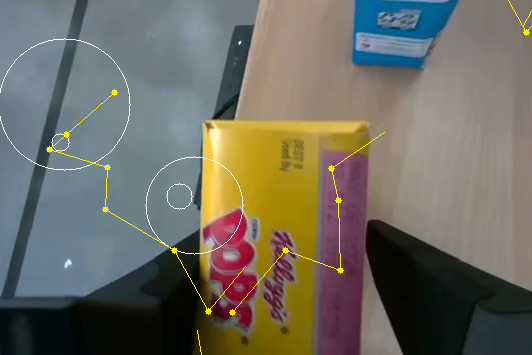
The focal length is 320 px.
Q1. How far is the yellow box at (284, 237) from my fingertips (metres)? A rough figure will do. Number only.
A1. 0.04

